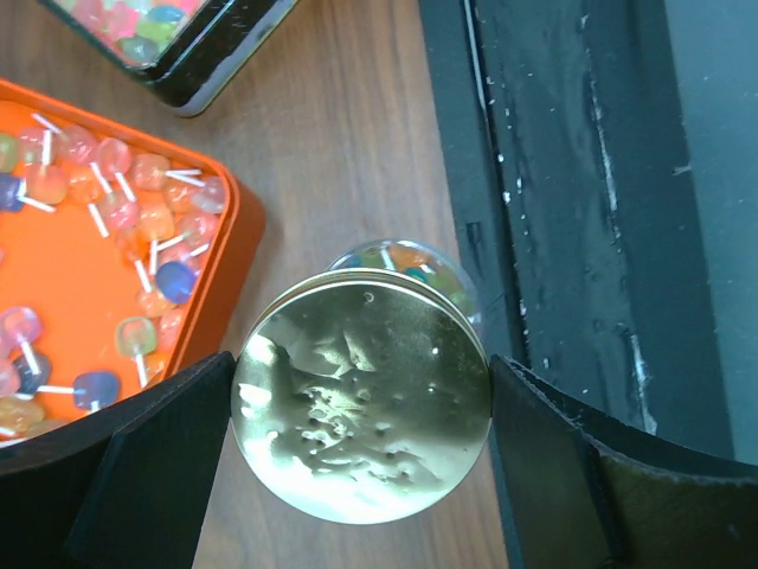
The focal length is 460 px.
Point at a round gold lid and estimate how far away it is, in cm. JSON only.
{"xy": [361, 396], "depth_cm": 13.8}
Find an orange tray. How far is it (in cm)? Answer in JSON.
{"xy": [62, 272], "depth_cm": 26.6}
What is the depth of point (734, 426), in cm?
26.6
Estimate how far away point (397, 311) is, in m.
0.135
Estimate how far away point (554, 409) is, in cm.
9.7
